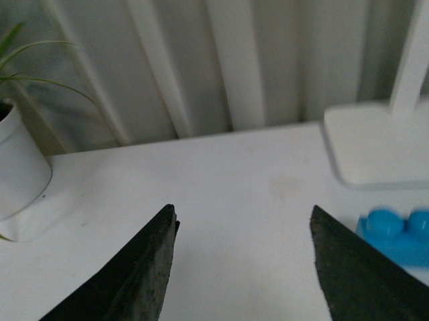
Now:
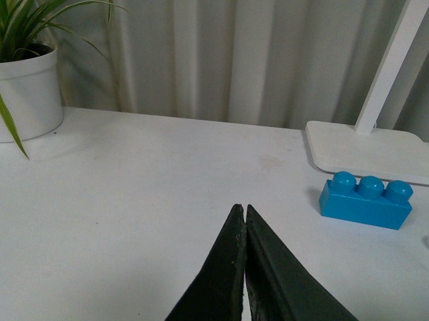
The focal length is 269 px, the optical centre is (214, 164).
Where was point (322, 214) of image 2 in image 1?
hidden
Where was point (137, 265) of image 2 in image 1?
out of view
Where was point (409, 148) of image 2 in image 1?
out of view
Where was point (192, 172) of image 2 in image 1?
[190, 222]
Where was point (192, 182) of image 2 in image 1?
[191, 238]
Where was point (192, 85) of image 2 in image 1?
[178, 100]
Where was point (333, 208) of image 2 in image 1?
hidden
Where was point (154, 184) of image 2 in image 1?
hidden
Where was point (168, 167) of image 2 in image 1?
hidden
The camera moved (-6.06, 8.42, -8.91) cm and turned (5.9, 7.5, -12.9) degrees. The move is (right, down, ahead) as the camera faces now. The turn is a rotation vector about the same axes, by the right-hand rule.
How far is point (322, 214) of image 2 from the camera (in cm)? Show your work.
Match in image 1: hidden, so can't triangulate
Depth by eye ≈ 34.8 cm
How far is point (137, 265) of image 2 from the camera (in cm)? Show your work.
Match in image 1: out of view, so can't triangulate
Depth by eye ≈ 27.9 cm
